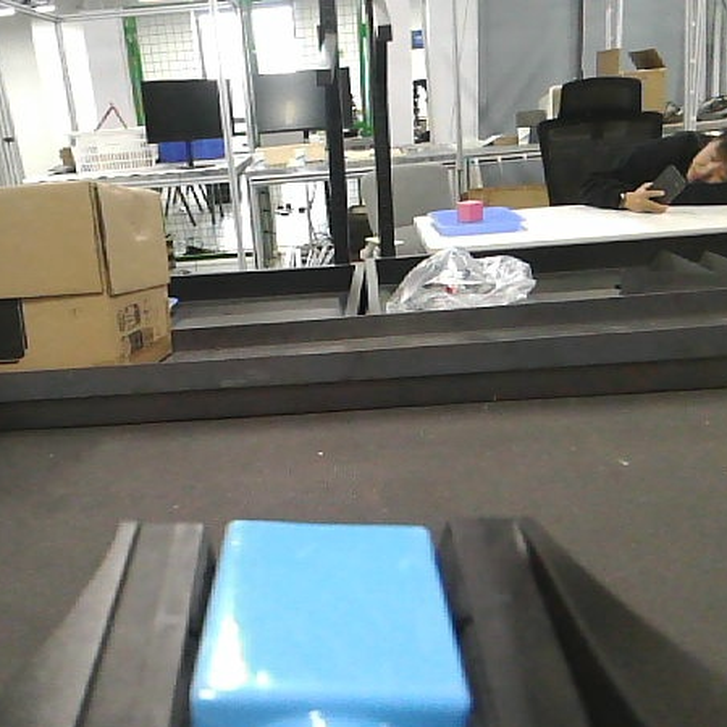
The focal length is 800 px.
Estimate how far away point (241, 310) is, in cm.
172.9
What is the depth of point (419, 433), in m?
0.857
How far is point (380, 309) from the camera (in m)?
1.613
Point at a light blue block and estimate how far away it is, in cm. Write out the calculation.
Location: (327, 622)
Edge pixels: (199, 647), (459, 647)
Apparent size = 459 - 199 = 260 px
Real size ~ 2.7 cm
Depth = focal length * real size / apparent size = 800 * 2.7 / 260 = 8.3 cm
